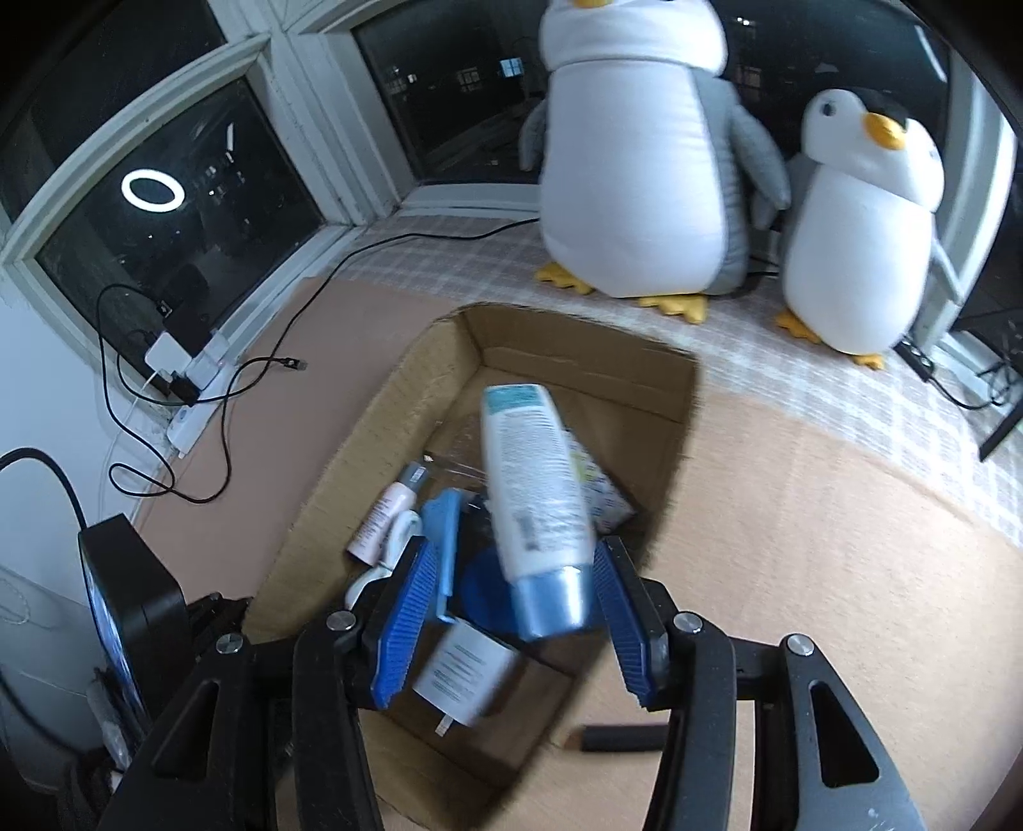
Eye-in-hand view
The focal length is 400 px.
[request] Between the white lotion bottle at x=538, y=503 and the box, which is nearer the lens?
[reply] The white lotion bottle
[request] the white lotion bottle at x=538, y=503, width
[centimetres] Round it.
[reply] 5 centimeters
